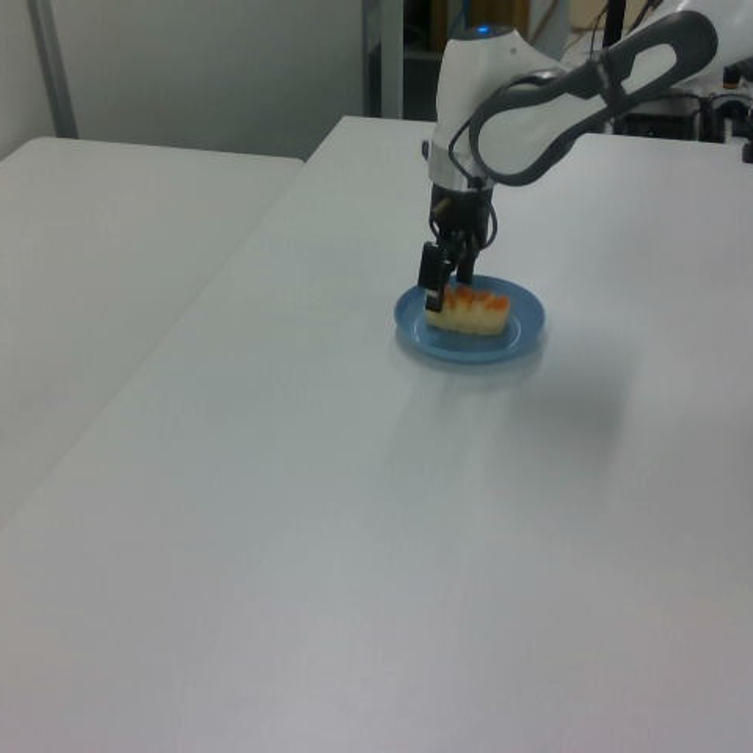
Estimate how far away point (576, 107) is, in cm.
95.3
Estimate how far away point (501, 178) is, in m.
1.026
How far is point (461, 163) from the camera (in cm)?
112.6
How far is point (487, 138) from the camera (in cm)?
100.2
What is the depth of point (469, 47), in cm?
105.6
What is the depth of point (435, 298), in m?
1.224
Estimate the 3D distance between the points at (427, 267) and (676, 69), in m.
0.377
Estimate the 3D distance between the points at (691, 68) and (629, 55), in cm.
5.7
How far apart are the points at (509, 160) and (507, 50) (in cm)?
14.6
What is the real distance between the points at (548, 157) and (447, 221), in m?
0.206
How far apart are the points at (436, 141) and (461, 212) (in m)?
0.090
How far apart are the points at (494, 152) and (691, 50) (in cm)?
20.5
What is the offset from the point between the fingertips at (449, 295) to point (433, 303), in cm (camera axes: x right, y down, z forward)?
-2.9, 1.4, -4.9
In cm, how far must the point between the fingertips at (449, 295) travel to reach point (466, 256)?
5.9
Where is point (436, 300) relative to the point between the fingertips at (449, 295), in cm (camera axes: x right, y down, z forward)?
-2.5, 1.1, -5.5
